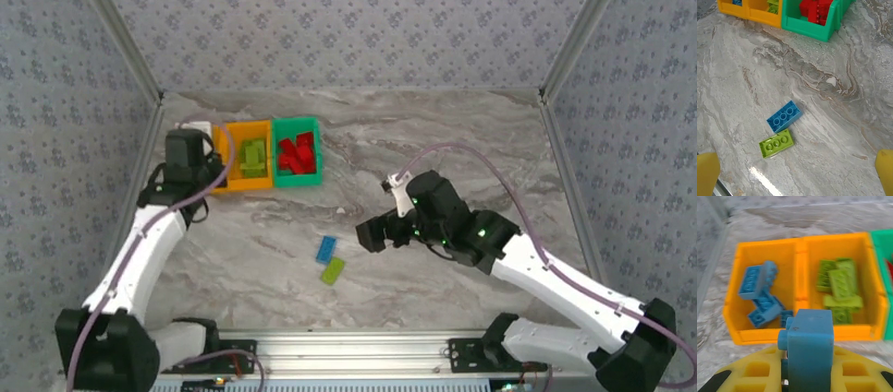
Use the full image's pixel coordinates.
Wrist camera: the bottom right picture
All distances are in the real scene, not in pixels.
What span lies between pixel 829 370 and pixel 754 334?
8.59 inches

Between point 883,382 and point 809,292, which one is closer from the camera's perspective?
point 883,382

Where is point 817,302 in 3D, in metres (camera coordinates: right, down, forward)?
(0.044, 0.016, 0.312)

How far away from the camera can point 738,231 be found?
1.435 feet

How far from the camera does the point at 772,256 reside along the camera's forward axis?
325 mm

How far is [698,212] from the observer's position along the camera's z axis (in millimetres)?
430

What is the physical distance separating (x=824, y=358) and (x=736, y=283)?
0.799ft

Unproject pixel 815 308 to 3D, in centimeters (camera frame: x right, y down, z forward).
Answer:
(4.0, 2.8, 30.7)

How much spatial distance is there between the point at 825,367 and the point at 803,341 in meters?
0.014

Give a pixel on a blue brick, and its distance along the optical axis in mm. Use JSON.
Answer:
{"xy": [810, 339], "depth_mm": 62}

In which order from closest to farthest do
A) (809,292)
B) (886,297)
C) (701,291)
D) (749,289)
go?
(886,297)
(809,292)
(749,289)
(701,291)

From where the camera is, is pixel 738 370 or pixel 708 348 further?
pixel 708 348

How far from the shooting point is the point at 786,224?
423 mm

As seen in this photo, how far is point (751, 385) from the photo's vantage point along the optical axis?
0.178 feet

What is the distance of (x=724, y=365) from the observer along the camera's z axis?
0.961 ft

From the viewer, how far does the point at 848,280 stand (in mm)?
281

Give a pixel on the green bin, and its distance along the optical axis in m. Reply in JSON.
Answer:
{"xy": [879, 237], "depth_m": 0.269}

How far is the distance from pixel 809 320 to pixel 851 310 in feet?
0.726

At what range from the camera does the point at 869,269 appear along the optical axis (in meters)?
0.254
